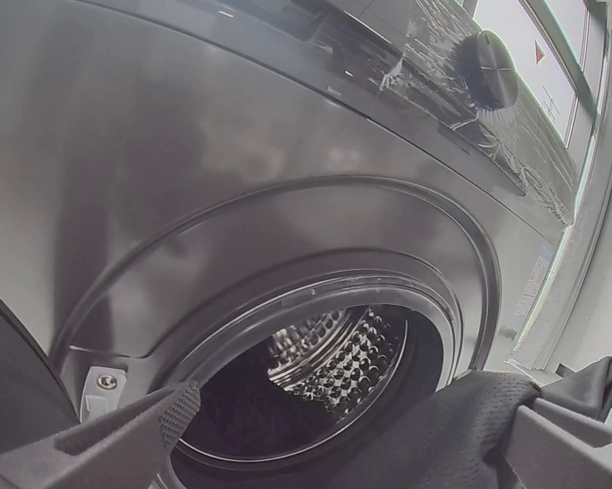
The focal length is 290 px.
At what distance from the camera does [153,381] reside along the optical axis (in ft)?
0.52

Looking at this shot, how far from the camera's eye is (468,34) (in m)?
0.16

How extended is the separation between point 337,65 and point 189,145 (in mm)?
84

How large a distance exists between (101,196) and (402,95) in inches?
6.53

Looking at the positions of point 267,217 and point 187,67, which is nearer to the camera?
point 187,67

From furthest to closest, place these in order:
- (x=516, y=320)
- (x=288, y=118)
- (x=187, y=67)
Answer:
(x=516, y=320) > (x=288, y=118) > (x=187, y=67)

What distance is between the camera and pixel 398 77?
144mm

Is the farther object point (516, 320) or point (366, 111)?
point (516, 320)

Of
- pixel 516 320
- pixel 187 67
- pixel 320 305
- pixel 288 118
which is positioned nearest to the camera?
pixel 187 67

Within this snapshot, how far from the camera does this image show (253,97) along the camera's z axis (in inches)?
4.96

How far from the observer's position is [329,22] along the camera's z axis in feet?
0.39

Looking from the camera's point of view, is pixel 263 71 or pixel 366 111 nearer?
pixel 263 71

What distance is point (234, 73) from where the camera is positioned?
11.9 centimetres

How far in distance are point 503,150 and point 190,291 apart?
24.8cm

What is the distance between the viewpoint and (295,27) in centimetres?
11.8

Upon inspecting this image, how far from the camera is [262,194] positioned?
0.15 meters

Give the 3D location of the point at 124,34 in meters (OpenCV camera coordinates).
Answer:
(-0.079, -0.088, 0.095)

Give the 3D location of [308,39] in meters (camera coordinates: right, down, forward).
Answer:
(0.000, -0.100, 0.123)

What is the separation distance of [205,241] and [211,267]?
0.01 m

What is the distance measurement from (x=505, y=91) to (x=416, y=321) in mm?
234

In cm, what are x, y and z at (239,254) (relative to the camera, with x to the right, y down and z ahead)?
(-3.6, 0.5, 15.7)

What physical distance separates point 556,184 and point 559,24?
5.704 ft

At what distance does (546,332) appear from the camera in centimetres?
157.8
